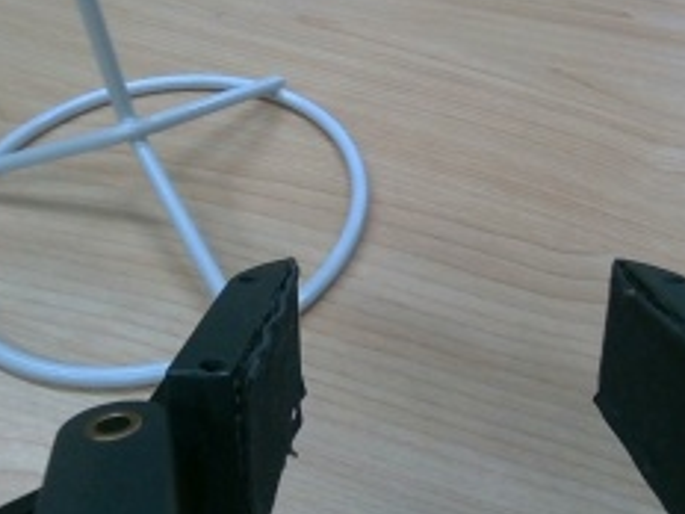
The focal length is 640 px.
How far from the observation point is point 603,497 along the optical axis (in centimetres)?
14.7

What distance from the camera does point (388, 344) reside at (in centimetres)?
17.8

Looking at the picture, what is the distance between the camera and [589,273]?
0.190m

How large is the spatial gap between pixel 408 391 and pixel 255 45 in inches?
6.89

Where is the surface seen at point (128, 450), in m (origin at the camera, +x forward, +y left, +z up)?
(0.065, 0.021, -0.019)

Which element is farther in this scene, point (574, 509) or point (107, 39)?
point (107, 39)

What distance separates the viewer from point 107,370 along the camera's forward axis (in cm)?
17.3

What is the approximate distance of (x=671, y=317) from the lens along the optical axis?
0.080 metres

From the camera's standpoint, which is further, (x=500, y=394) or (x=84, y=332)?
(x=84, y=332)

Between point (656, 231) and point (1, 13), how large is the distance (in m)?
0.293

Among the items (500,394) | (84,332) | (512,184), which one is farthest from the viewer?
(512,184)

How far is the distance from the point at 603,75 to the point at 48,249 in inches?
8.47

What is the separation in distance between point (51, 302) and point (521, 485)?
141mm

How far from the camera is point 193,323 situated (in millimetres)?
186

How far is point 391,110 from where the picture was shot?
0.803 feet

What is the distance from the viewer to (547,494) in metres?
0.148

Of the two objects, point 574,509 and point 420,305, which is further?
point 420,305

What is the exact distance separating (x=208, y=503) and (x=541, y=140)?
19.2cm

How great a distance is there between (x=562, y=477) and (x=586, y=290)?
5.9cm

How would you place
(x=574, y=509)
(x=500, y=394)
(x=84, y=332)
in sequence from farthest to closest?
(x=84, y=332) > (x=500, y=394) > (x=574, y=509)

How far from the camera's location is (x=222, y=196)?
21.9 cm

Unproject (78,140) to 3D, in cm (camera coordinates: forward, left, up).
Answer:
(20.1, 7.9, 3.5)

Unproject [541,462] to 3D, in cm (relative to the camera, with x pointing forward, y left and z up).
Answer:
(15.3, -4.9, -5.1)
